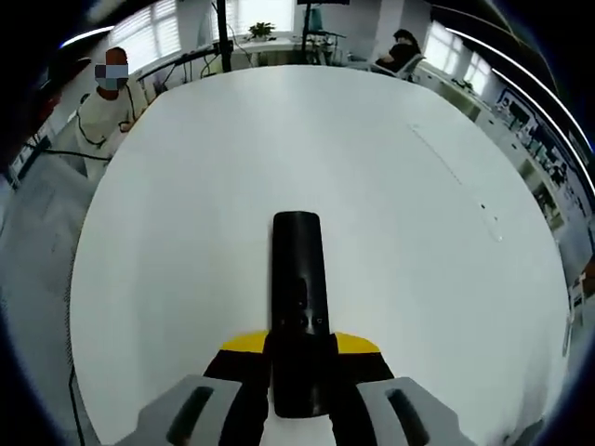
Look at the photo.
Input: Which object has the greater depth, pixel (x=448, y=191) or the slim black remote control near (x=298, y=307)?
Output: pixel (x=448, y=191)
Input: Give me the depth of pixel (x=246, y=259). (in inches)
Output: 6.3 in
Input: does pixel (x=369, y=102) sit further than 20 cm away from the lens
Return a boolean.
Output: true
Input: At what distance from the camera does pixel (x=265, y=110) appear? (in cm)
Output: 28.2 cm
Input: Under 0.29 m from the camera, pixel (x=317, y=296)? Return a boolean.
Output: true
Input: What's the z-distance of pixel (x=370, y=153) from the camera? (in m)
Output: 0.235 m
